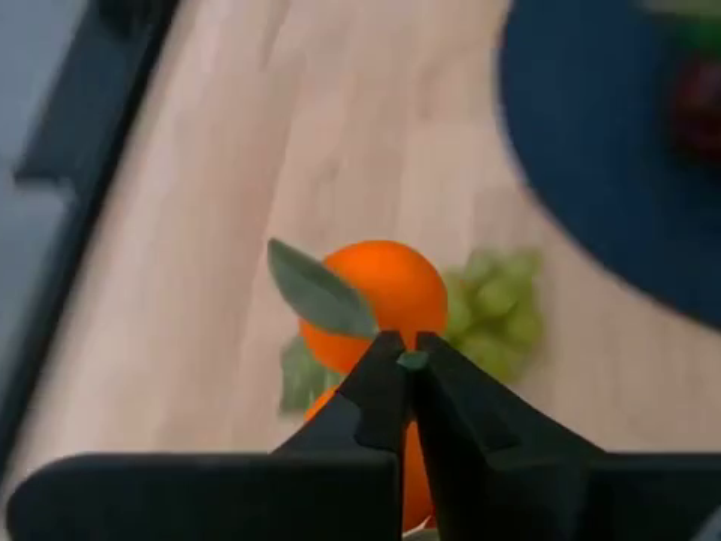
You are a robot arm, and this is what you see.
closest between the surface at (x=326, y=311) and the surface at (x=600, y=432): surface at (x=326, y=311)
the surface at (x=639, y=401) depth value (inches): 8.8
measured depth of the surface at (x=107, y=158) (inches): 16.0
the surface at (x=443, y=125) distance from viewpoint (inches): 12.6
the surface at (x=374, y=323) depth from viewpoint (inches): 4.8
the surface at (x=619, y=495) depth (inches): 1.4
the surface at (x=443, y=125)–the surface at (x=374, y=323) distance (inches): 9.1
